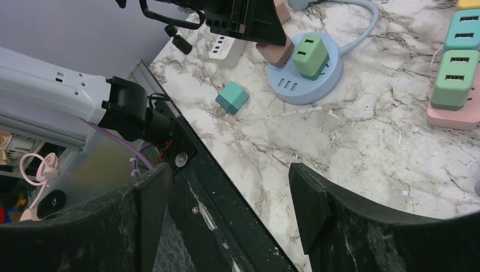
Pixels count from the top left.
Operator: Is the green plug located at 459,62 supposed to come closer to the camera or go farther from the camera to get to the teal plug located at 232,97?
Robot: farther
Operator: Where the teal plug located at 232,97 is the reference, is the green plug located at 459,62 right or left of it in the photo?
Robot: right
